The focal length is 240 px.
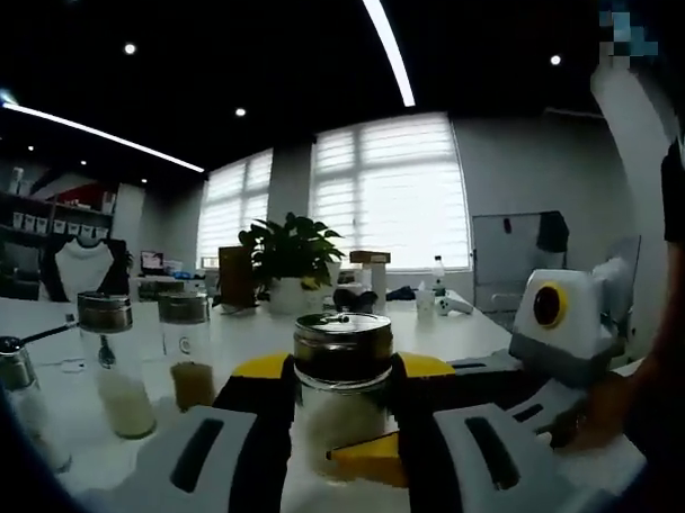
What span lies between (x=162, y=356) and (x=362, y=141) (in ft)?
9.072

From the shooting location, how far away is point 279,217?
9.349ft

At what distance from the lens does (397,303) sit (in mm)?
1101

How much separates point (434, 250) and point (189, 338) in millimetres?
2236

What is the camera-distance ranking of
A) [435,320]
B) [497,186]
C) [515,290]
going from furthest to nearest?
1. [497,186]
2. [515,290]
3. [435,320]

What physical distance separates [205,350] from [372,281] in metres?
0.889

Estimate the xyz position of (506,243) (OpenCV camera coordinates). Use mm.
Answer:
(1348, -98, 1612)

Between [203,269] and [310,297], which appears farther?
[203,269]

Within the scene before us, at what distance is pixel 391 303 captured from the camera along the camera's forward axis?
1107mm

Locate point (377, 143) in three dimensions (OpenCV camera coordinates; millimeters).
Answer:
(401, -1284, 2457)

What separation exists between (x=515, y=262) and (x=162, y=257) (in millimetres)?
3907

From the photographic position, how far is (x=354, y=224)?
2505 mm

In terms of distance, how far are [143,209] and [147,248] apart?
79.4 cm

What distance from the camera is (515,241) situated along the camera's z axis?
157.8 cm

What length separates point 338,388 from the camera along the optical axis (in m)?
0.084

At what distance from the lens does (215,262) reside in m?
3.376

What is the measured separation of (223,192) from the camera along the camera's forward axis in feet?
11.287

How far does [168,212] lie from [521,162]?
19.866 ft

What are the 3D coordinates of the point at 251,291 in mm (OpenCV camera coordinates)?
(-363, 143, 893)

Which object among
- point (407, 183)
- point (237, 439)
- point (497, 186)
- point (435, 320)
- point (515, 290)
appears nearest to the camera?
point (237, 439)

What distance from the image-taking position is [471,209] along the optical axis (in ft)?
6.478

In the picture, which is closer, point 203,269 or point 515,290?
point 515,290

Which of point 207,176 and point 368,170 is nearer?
point 368,170
